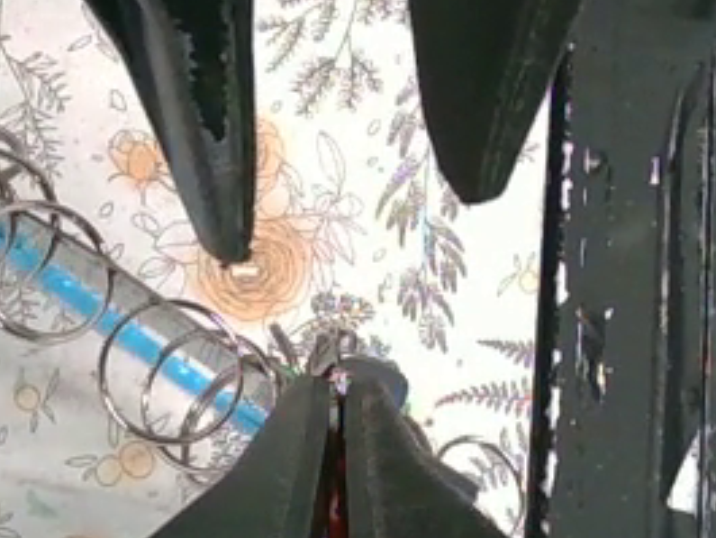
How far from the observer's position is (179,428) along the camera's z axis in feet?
1.19

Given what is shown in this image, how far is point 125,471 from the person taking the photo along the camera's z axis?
0.36 m

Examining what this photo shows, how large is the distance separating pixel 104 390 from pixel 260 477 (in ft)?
0.86

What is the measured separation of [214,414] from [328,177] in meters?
0.10

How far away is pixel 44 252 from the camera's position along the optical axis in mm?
360

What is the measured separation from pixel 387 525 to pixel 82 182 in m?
0.30

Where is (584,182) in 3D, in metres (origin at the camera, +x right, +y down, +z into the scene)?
(0.088, -0.033, 0.407)

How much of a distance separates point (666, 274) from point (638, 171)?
0.04 metres

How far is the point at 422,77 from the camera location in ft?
0.46

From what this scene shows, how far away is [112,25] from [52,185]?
24.8cm

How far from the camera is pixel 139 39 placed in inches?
4.86

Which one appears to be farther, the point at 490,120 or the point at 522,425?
the point at 522,425

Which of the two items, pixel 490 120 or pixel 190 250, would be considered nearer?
pixel 490 120

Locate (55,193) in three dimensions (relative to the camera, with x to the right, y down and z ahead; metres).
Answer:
(-0.105, -0.026, 0.365)

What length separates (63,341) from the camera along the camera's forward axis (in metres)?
0.36

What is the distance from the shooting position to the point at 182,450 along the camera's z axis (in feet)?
1.18

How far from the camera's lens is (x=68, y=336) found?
1.169 feet

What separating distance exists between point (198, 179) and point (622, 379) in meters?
0.31

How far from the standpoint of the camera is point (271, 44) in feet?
1.28

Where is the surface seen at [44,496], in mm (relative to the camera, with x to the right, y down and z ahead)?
(-104, 75, 350)
